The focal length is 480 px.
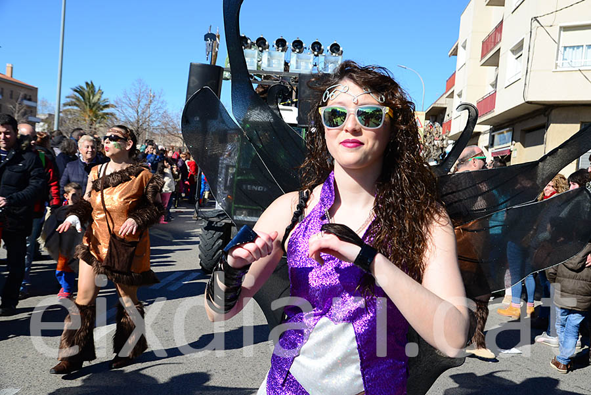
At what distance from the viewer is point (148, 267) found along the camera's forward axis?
4.45 metres

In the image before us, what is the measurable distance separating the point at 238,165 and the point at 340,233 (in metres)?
1.27

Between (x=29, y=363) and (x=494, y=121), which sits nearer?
(x=29, y=363)

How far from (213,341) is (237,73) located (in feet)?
10.7

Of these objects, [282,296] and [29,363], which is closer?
[282,296]

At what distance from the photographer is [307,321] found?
1.73 metres

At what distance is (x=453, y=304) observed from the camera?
1495 millimetres

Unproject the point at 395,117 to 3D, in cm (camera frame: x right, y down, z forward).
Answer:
(37, -30, 180)

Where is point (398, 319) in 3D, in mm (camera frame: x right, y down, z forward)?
(351, 414, 1647)

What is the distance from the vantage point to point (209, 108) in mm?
2566

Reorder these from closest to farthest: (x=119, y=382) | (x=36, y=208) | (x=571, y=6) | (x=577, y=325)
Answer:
(x=119, y=382) → (x=577, y=325) → (x=36, y=208) → (x=571, y=6)

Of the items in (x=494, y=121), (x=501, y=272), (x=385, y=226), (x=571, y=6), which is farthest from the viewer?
(x=494, y=121)

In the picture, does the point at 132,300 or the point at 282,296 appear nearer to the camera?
the point at 282,296

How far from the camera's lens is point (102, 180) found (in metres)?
4.25

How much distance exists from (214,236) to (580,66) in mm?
15986

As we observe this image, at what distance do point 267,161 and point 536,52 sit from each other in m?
18.6

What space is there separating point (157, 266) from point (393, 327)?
23.9 ft

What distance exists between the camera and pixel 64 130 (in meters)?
42.6

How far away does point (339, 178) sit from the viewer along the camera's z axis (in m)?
1.85

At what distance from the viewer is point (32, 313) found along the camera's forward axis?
212 inches

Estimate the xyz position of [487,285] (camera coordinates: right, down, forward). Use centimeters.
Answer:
(84, 38, 212)

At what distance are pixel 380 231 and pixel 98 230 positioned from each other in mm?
3223

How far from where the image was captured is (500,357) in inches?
199
